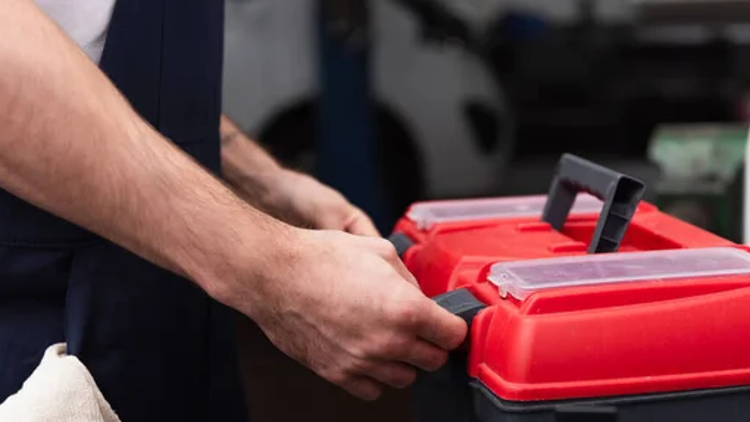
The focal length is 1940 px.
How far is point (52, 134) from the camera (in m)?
0.968
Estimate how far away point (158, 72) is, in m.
1.101
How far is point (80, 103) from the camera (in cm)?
97.0
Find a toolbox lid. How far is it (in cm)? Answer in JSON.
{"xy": [624, 268], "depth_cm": 97.0}
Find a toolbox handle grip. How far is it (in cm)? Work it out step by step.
Position in the image: (599, 187)
Endpoints: (553, 175), (631, 219)
Span in pixels = sqrt((631 - 553)**2 + (219 - 175)**2) = 90 px
Real span ~ 4.9 cm
Distance from the camera = focal length * real span / span in pixels = 1940 * 4.9 / 90 = 105.6 cm
